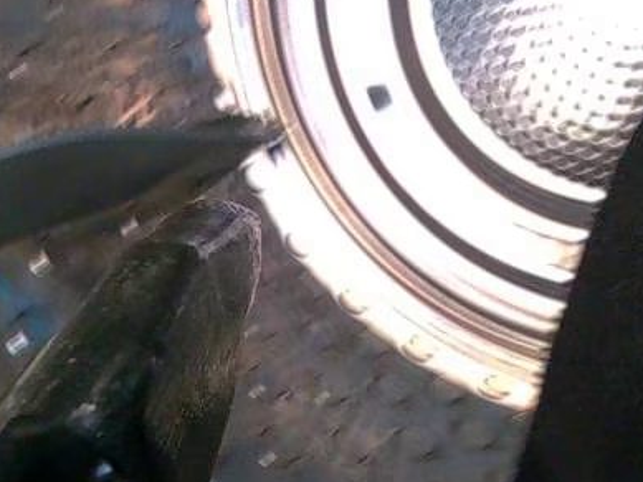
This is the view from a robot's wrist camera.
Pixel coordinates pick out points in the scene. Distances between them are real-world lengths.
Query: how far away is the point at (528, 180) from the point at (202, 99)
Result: Around 25.2 cm, point to point.
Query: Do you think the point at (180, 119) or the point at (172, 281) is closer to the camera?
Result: The point at (172, 281), by the look of it.
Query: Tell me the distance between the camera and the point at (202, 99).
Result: Estimated at 49.2 cm.
